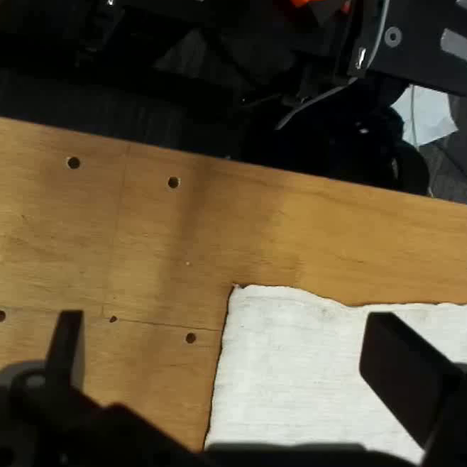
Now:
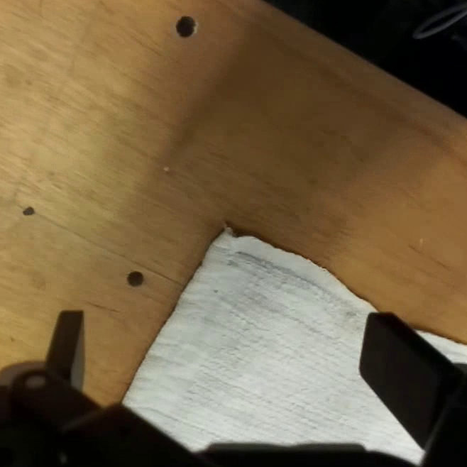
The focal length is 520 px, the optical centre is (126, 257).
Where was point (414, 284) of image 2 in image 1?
[350, 279]
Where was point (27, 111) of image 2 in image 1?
[96, 258]
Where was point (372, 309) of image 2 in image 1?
[336, 303]
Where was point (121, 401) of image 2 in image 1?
[208, 425]
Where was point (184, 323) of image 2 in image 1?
[230, 355]
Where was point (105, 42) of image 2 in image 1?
[131, 205]
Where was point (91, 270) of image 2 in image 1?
[162, 342]
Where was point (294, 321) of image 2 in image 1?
[294, 327]
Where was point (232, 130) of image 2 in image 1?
[217, 228]
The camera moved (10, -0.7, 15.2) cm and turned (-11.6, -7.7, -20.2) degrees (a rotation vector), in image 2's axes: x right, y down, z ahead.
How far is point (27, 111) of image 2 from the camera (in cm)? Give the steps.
In image 1: (96, 258)
Lens distortion: small
Without the rotation = (96, 258) rotated by (11.6, 7.7, 20.2) degrees = (185, 155)
Parallax in x = 185 - 27 = 158 px
Pixels from centre = 185 - 126 = 59 px
Depth = (focal length * move right - pixels from centre * move ahead) / parallax = (520 * 10 - 59 * 15.2) / 158 = (5200 - 896.8) / 158 = 4303.2 / 158 = 27.2 cm
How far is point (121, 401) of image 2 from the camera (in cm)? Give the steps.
In image 1: (208, 425)
Lens distortion: small
Without the rotation = (208, 425) rotated by (11.6, 7.7, 20.2) degrees = (230, 348)
Parallax in x = 230 - 121 = 109 px
Pixels from centre = 230 - 126 = 104 px
Depth = (focal length * move right - pixels from centre * move ahead) / parallax = (520 * 10 - 104 * 15.2) / 109 = (5200 - 1580.8) / 109 = 3619.2 / 109 = 33.2 cm
